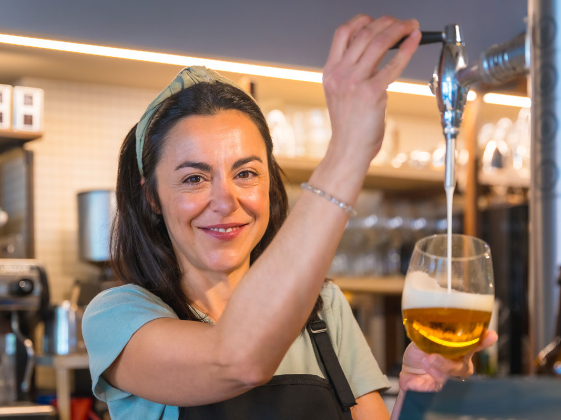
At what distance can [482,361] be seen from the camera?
11.2ft

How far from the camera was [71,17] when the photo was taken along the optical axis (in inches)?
53.9

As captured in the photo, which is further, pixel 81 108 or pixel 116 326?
pixel 81 108

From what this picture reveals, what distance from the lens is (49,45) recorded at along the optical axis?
1913 mm

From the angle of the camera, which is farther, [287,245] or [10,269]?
[10,269]

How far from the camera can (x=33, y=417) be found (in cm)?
269

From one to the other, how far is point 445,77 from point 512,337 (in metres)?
2.99

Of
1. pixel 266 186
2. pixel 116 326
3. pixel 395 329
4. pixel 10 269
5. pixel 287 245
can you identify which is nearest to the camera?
pixel 287 245

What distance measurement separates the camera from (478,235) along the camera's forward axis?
3.49 metres

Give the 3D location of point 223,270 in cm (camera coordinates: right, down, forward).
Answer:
(-10, 11, 127)

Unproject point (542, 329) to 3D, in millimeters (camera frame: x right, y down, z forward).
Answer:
(277, 126, 763)

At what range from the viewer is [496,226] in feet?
12.2

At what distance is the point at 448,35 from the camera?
78 centimetres

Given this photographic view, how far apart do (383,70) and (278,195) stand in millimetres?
890

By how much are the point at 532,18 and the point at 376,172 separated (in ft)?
10.3

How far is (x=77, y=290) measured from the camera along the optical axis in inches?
131

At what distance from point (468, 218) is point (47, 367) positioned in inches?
89.9

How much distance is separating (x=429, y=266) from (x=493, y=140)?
3398 mm

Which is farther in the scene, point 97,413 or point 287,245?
point 97,413

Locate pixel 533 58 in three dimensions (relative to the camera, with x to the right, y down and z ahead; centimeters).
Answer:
(27, -16, 76)

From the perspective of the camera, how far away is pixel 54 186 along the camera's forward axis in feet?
12.7

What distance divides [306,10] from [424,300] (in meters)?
0.89

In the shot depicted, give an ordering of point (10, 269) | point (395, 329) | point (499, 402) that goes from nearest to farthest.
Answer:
1. point (499, 402)
2. point (10, 269)
3. point (395, 329)
